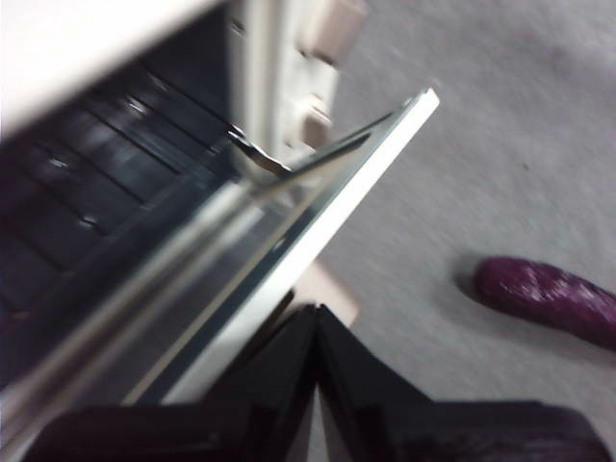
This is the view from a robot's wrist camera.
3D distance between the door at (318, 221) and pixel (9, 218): 10.1 in
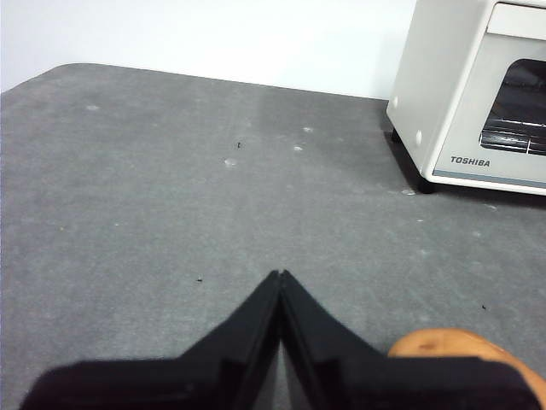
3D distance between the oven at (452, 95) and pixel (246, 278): 10.1 in
